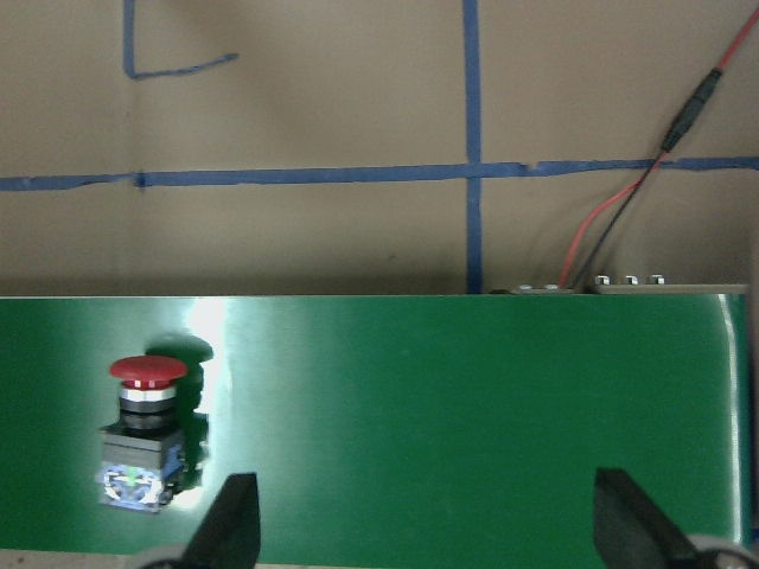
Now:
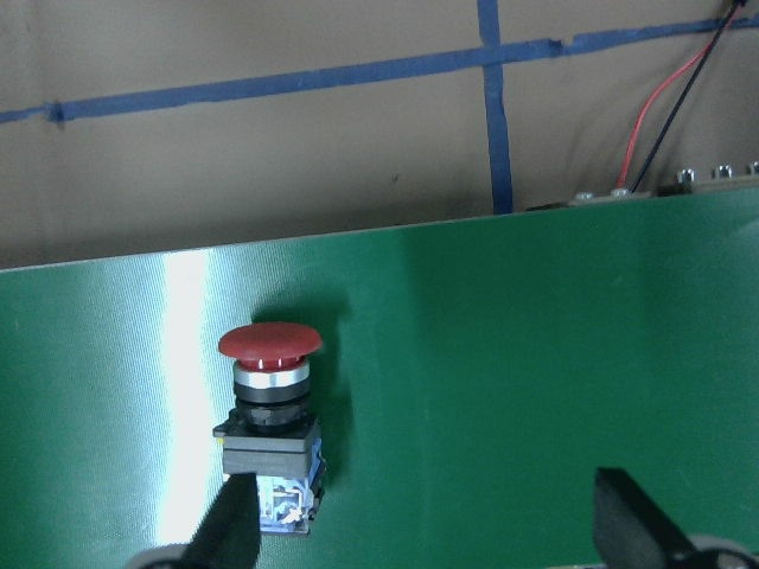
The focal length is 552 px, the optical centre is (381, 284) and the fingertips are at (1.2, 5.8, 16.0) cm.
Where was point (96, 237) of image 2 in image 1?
[156, 278]
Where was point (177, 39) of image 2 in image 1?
[237, 135]
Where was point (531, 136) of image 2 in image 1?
[500, 234]
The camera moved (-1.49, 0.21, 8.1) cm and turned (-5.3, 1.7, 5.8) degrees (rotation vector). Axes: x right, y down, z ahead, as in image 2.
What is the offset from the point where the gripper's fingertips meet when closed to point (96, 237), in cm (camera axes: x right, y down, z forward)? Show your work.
In image 1: (156, 278)
Lens distortion: small
Without the rotation = (156, 278) rotated by (5.3, -1.7, -5.8) degrees = (134, 250)
Parallax in x = 134 - 96 = 38 px
Pixels from centre = 134 - 381 = -247 px
Depth = (focal length · move right - pixels from centre · move ahead) / parallax = (552 · (-1.49) - (-247) · 8.1) / 38 = (-822.48 - (-2000.7)) / 38 = 1178.22 / 38 = 31.0 cm
Right of the camera = (x - centre x) · depth / focal length = (96 - 381) · 31.0 / 552 = -16.0 cm
Down from the camera = (y - centre y) · depth / focal length = (237 - 284) · 31.0 / 552 = -2.6 cm
From the fingertips = (right, down, depth) - fingertips = (-16.0, -2.6, 31.0) - (1.2, 5.8, 16.0) = (-17.2, -8.4, 15.0) cm
Between the fingers? no
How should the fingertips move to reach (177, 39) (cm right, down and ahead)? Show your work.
In image 1: (237, 135)
Lens distortion: small
Without the rotation = (237, 135) rotated by (5.3, -1.7, -5.8) degrees = (197, 94)
Parallax in y = 94 - 39 = 55 px
Pixels from centre = 94 - 284 = -190 px
Depth = (focal length · move down - pixels from centre · move ahead) / parallax = (552 · 0.21 - (-190) · 8.1) / 55 = (115.92 - (-1539)) / 55 = 1654.92 / 55 = 30.1 cm
Right of the camera = (x - centre x) · depth / focal length = (177 - 381) · 30.1 / 552 = -11.1 cm
Down from the camera = (y - centre y) · depth / focal length = (39 - 284) · 30.1 / 552 = -13.4 cm
From the fingertips = (right, down, depth) - fingertips = (-11.1, -13.4, 30.1) - (1.2, 5.8, 16.0) = (-12.3, -19.2, 14.1) cm
Between the fingers? no
